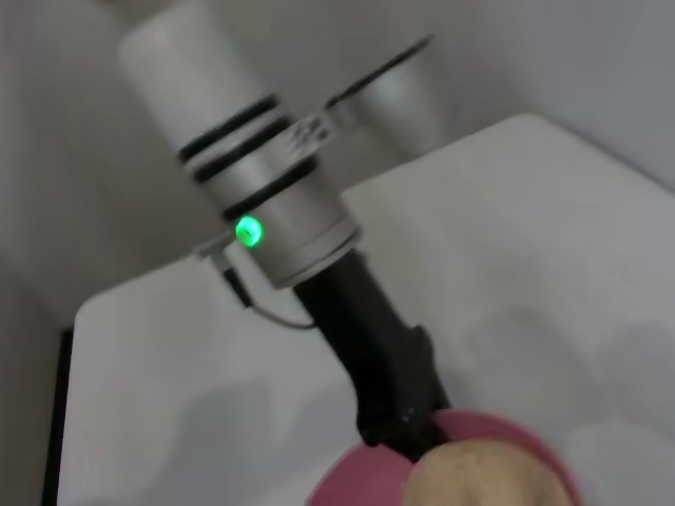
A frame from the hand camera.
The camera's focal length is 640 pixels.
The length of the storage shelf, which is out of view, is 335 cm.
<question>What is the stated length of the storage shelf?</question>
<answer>335 cm</answer>
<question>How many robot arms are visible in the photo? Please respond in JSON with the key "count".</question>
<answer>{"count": 1}</answer>
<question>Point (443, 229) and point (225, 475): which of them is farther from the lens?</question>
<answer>point (443, 229)</answer>
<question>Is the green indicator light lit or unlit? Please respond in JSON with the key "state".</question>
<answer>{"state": "lit"}</answer>
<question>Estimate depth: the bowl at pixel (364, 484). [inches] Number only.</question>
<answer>16.7</answer>
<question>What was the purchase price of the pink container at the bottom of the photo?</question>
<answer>The purchase price of the pink container cannot be determined from the photo.</answer>
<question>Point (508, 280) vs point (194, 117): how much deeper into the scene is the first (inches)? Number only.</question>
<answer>9.8</answer>
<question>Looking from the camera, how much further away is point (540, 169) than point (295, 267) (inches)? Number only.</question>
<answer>13.8</answer>
